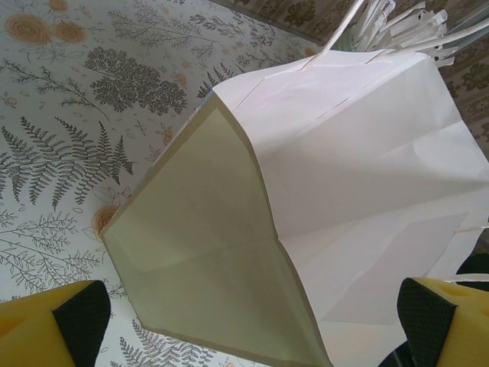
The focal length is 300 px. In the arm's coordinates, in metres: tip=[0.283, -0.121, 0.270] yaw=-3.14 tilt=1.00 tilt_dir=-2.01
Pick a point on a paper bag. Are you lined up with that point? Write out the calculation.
Paper bag: at (344, 191)
Going straight down, the gripper lands at: (108, 307)
Offset right in the image ~ 0.179 m
Offset up in the image ~ 0.108 m
Image right, in the arm's axes = (cos(yaw), sin(yaw)) = (cos(-3.14), sin(-3.14)) = (-1.000, -0.002)
Image up, in the arm's axes = (-sin(yaw), cos(yaw)) = (0.002, -1.000)
Move = offset right * image right + offset up * image up = 0.179 * (-1.000, -0.002) + 0.108 * (0.002, -1.000) = (-0.179, -0.108) m
Goal = tip + move = (0.283, -0.121) + (-0.179, -0.108) = (0.104, -0.229) m
Length of the move = sqrt((-0.179)**2 + (-0.108)**2) = 0.209 m
Lined up (within 0.02 m)? 0.209 >= 0.02, so no
